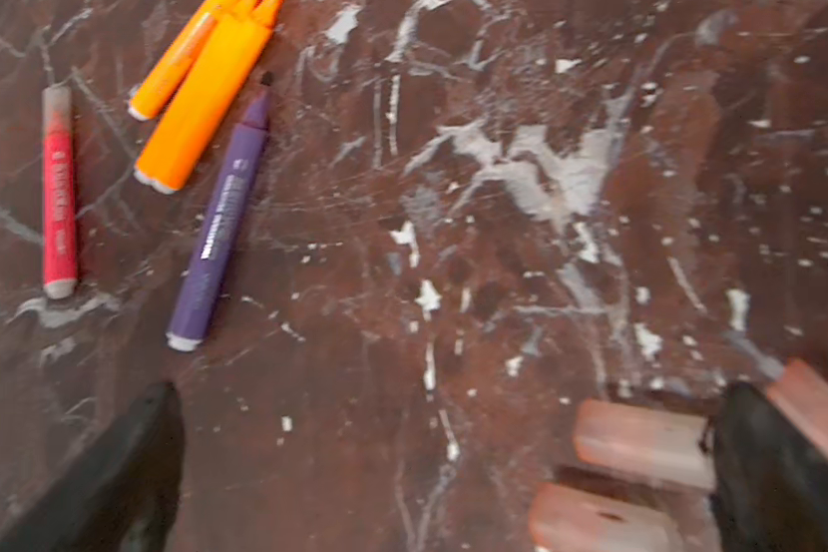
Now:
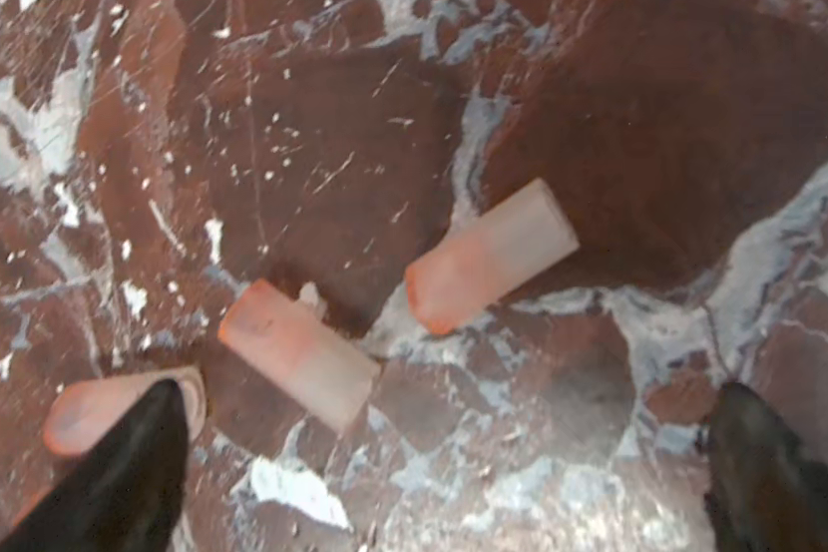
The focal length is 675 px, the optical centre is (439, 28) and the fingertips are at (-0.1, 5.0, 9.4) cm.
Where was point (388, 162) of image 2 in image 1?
out of view
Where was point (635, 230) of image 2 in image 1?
out of view
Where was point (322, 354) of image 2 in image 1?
out of view
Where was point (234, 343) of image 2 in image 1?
[782, 412]
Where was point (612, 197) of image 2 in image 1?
out of view
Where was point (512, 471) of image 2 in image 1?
out of view
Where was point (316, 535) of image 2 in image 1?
out of view
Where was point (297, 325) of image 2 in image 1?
out of view
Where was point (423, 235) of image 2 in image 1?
out of view
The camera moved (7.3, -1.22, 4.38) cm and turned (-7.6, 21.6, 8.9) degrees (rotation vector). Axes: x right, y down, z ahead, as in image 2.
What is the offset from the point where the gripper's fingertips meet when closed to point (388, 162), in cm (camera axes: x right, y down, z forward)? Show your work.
Same point in image 1: out of view, so can't triangulate
Depth by eye ≈ 16.1 cm
Right of the camera ≈ -1.2 cm
Down from the camera ≈ 3.0 cm
From the fingertips = (right, down, depth) - fingertips = (-1.2, 3.0, 16.1) - (-0.1, 5.0, 9.4) = (-1.1, -2.0, 6.7) cm
Between the fingers? no
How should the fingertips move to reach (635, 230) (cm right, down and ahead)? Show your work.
Same point in image 1: out of view, so can't triangulate
Depth by eye ≈ 14.4 cm
Right of the camera ≈ 4.2 cm
Down from the camera ≈ 4.0 cm
From the fingertips = (right, down, depth) - fingertips = (4.2, 4.0, 14.4) - (-0.1, 5.0, 9.4) = (4.3, -1.0, 5.0) cm
Between the fingers? no
